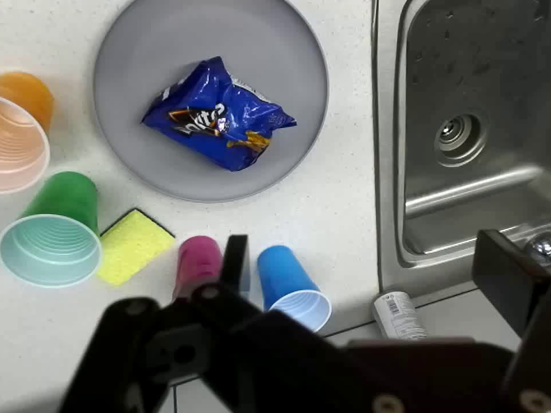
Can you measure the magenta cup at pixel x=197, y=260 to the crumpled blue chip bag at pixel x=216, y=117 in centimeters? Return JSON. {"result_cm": 19.3}
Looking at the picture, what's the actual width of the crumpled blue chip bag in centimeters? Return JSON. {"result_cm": 12.3}
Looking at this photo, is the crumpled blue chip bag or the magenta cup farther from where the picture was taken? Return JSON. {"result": "magenta cup"}
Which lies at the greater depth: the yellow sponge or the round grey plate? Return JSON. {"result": "yellow sponge"}
